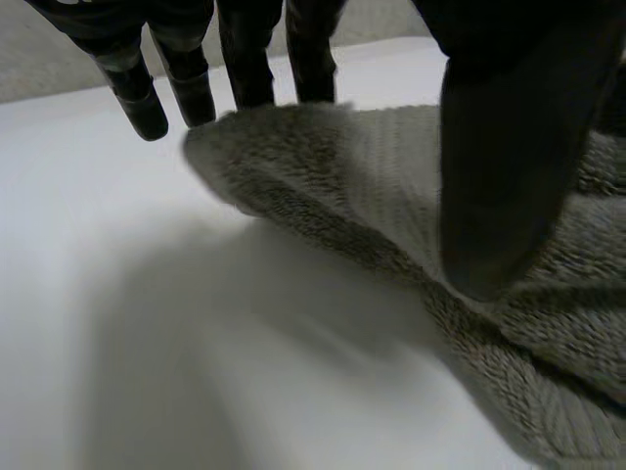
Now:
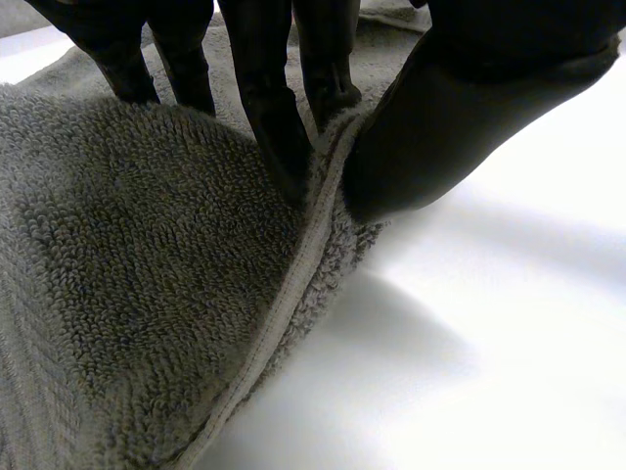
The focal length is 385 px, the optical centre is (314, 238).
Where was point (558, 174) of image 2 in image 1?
out of view
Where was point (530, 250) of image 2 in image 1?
out of view
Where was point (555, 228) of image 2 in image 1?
out of view
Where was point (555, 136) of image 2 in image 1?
out of view
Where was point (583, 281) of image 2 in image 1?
out of view
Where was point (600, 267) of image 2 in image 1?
out of view
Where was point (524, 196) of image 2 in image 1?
out of view
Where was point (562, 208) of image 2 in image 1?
out of view
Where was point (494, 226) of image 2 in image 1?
out of view
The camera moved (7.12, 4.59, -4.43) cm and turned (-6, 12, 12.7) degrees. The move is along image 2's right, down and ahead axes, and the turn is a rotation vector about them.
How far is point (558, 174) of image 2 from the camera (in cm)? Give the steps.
Same point in image 1: out of view, so can't triangulate
Depth ≈ 18.6 cm
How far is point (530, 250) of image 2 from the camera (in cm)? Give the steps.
Same point in image 1: out of view, so can't triangulate
Depth ≈ 16.4 cm
